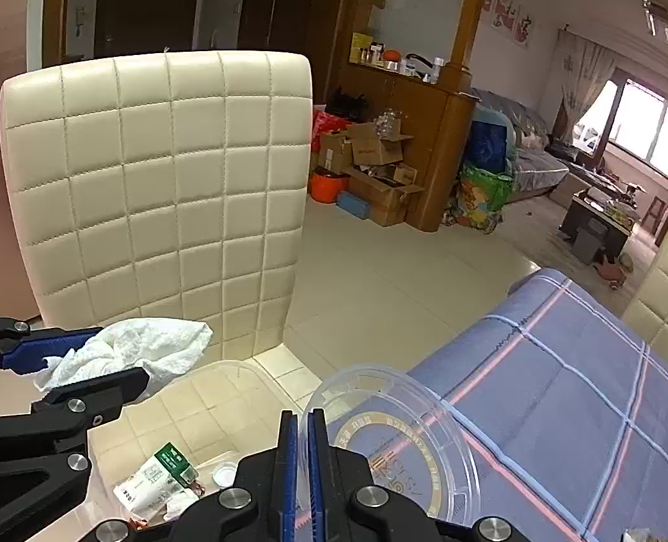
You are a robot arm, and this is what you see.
measured depth of the worktop @ (621, 431)	283 mm
depth of the cream chair seat @ (199, 399)	582 mm
which nearer the point at (364, 510) or the point at (209, 85)	The point at (364, 510)
depth of the point at (125, 538)	55 mm
Euclidean distance the point at (125, 538) to the worktop @ (621, 431)	408 mm
camera-to-point at (224, 288) distance	554 mm
